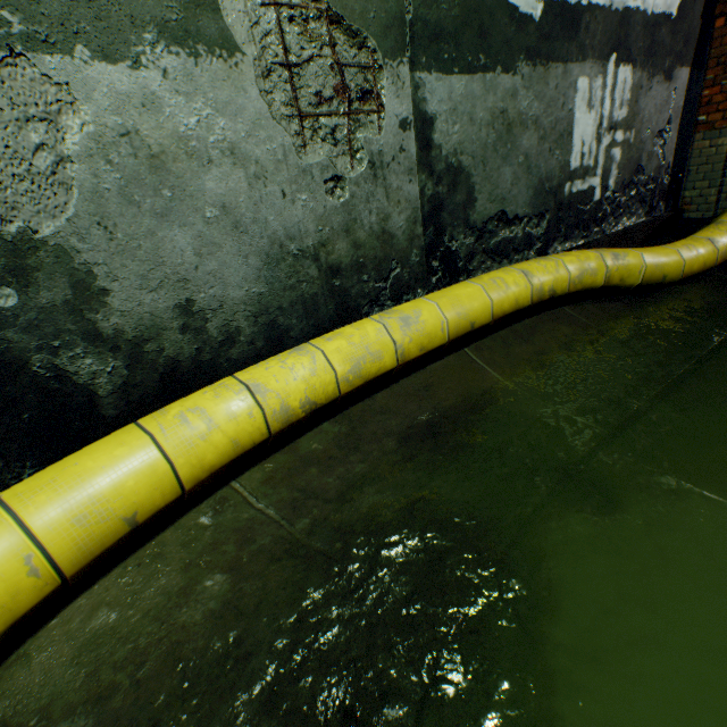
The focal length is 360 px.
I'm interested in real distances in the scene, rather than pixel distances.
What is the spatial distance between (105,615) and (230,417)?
2.77 ft

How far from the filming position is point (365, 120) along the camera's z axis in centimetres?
231

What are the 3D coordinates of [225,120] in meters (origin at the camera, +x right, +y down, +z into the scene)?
(-0.69, -1.22, 1.83)

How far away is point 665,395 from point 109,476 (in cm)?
326

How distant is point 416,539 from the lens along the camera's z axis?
1.68m

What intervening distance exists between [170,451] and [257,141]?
64.5 inches

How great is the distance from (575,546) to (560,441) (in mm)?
619

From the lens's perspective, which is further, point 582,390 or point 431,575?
point 582,390

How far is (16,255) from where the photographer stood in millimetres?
1371

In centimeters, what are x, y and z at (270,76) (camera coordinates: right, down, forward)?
(-49, -152, 193)

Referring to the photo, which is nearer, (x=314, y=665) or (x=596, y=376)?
(x=314, y=665)

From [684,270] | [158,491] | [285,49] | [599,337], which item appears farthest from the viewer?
[684,270]

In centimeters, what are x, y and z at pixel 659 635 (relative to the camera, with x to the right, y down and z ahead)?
(107, 99, 132)

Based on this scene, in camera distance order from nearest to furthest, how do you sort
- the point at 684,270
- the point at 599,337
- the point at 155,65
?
the point at 155,65
the point at 599,337
the point at 684,270

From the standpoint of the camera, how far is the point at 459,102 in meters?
2.68

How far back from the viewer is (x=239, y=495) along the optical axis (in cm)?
182

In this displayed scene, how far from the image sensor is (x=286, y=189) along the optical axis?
2129mm

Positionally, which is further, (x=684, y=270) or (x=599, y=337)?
(x=684, y=270)

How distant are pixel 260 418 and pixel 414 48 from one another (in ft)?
8.31

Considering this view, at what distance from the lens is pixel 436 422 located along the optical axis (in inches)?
92.8

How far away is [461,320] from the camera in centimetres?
263

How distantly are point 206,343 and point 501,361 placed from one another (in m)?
2.11

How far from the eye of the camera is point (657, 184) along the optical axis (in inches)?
180
